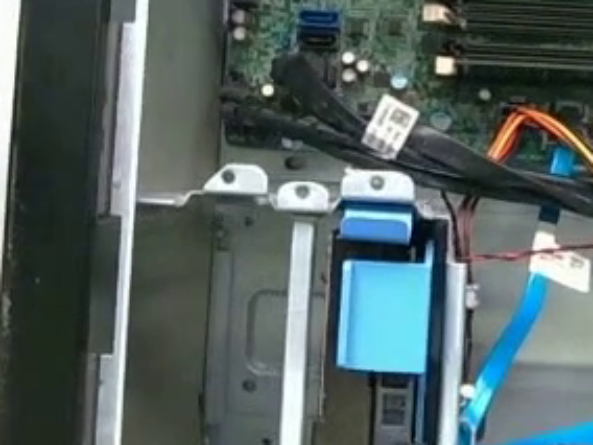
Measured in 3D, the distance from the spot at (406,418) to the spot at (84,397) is 0.07 meters.
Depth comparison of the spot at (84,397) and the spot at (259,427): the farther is the spot at (259,427).
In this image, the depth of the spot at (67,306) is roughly 0.20 meters.
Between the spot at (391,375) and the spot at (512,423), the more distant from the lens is the spot at (512,423).
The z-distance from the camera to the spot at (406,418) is 0.20 meters.
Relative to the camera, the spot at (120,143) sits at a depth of 0.20 meters.
